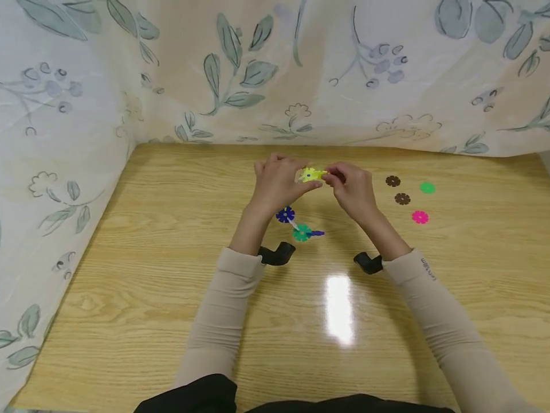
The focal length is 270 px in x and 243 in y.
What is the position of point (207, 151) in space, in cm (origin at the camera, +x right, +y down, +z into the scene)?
(-16.8, -15.3, 69.6)

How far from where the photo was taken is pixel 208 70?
1.581ft

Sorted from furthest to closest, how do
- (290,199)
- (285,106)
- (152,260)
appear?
1. (152,260)
2. (285,106)
3. (290,199)

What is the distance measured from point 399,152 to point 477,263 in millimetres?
319

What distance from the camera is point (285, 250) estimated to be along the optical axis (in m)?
0.42

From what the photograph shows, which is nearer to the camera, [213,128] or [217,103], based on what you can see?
[217,103]

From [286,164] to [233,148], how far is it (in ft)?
1.11

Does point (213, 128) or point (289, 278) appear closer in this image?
point (289, 278)

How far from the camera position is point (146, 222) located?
1.924 feet

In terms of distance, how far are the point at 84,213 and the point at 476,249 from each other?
2.431 ft

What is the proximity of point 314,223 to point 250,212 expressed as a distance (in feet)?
0.68

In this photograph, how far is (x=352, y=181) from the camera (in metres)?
0.40

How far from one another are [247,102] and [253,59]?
0.276 feet

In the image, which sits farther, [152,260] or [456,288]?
[152,260]

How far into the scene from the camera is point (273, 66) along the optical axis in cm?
41.2

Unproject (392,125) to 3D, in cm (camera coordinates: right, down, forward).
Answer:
(22.8, -17.5, 50.0)

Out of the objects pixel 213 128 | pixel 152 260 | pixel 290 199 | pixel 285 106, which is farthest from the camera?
pixel 213 128

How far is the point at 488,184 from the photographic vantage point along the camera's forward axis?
1.805ft

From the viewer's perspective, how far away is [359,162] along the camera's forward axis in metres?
0.63

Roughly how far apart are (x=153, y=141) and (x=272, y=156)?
1.368ft

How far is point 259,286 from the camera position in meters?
0.50

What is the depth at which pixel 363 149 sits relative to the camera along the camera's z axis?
0.65 meters

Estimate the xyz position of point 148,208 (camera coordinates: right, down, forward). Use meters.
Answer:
(-0.264, 0.005, 0.600)
